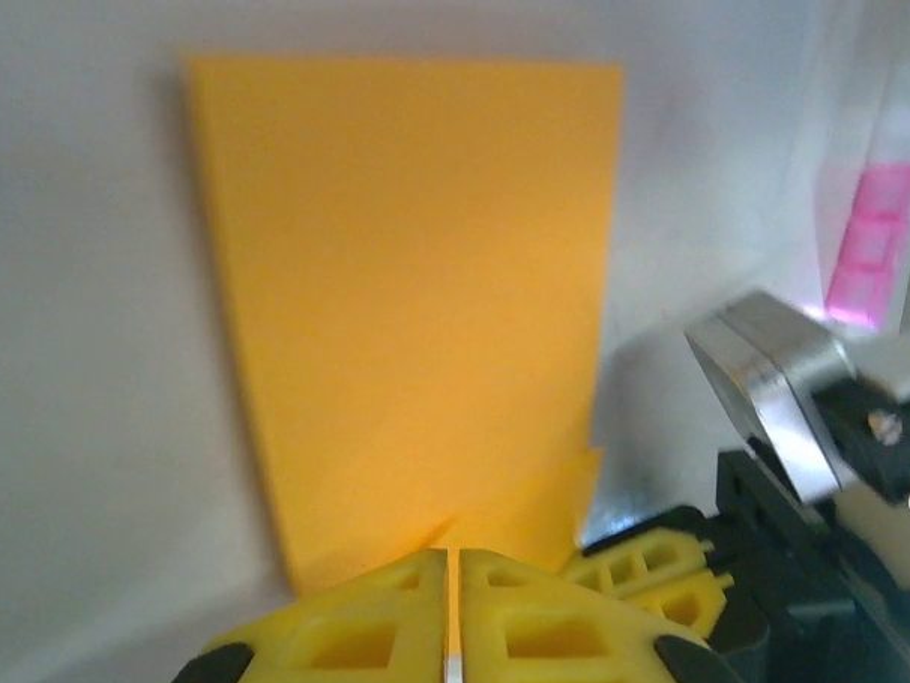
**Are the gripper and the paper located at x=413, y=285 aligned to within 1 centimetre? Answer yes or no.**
No.

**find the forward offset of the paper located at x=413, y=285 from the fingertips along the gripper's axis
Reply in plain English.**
Looking down the gripper's axis, the fingertips are behind the paper located at x=413, y=285 by 4.6 centimetres.

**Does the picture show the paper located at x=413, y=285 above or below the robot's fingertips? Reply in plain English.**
The paper located at x=413, y=285 appears above the robot's fingertips in the picture.

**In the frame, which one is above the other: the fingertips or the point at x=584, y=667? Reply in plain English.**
In the frame, the fingertips are above the point at x=584, y=667.

